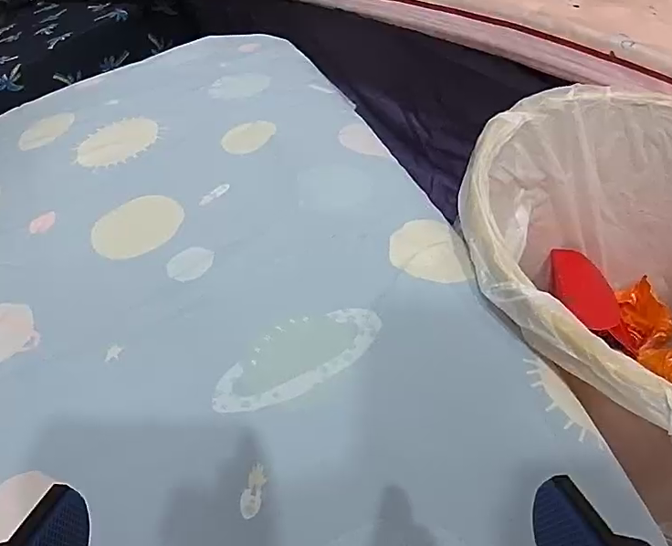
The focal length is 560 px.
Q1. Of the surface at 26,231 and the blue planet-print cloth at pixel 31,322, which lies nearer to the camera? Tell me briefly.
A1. The blue planet-print cloth at pixel 31,322.

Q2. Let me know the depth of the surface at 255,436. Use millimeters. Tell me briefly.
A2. Maybe 202 mm.

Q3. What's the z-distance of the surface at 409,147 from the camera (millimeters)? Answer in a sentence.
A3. I'd say 759 mm.

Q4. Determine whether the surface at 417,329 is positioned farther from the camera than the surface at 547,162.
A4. no

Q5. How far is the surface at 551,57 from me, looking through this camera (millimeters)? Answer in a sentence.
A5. The depth is 374 mm.

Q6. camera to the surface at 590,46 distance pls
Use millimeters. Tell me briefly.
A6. 351 mm, roughly.

